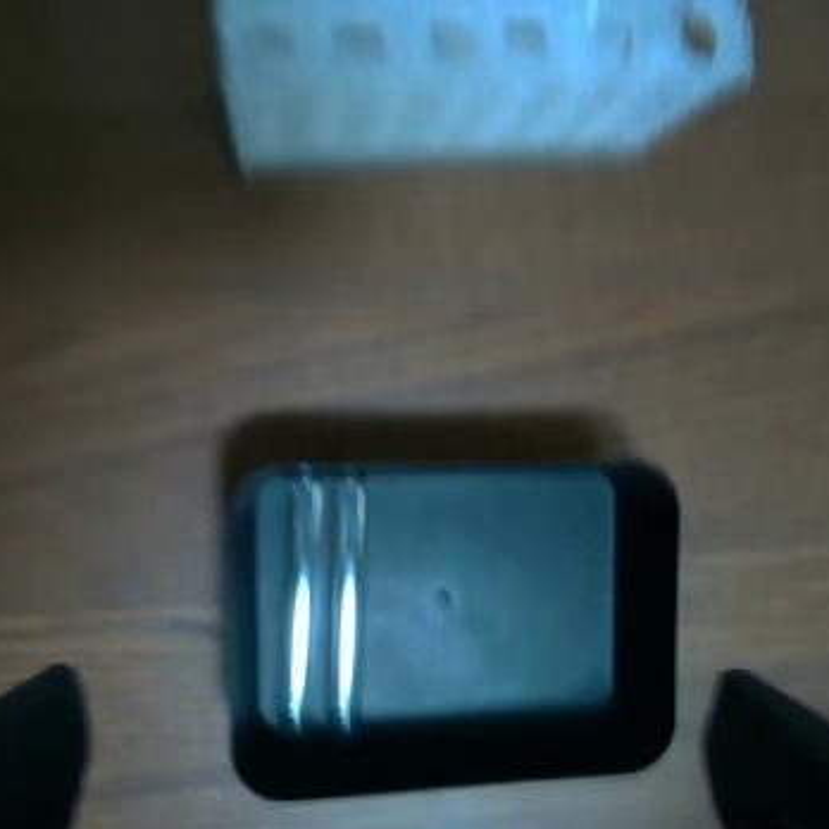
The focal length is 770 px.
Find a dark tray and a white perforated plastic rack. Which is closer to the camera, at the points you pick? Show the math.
Dark tray: pixel (451, 591), depth ≈ 35.1 cm
White perforated plastic rack: pixel (368, 82), depth ≈ 26.3 cm
Depths: 26.3 < 35.1
Closer: white perforated plastic rack
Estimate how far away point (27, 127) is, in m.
0.32
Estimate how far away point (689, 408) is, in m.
0.37
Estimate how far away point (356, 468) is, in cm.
34.0
